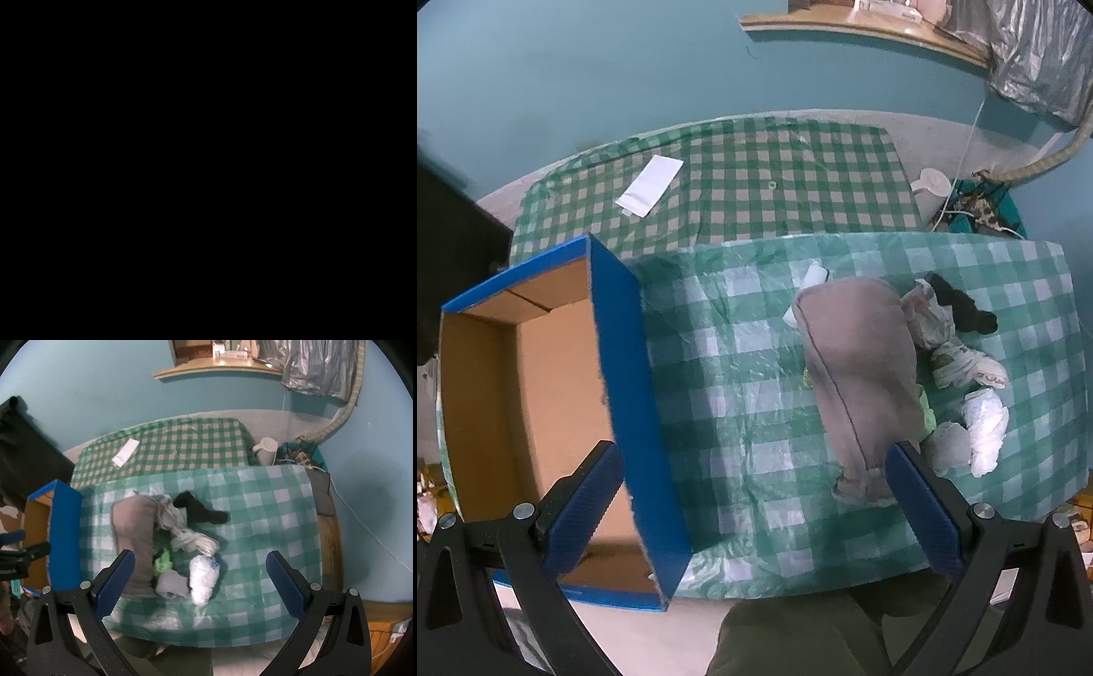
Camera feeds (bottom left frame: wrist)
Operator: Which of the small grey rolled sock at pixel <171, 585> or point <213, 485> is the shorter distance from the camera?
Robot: I'd say the small grey rolled sock at pixel <171, 585>.
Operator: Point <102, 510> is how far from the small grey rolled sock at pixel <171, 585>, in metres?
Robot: It's about 0.268 m.
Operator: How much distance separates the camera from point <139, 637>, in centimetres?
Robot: About 24.8 cm from the camera.
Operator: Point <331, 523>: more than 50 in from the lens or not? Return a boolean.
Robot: False
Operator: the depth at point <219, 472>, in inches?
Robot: Approximately 14.1 in.
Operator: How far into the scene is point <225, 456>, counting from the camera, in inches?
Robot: About 29.9 in from the camera.
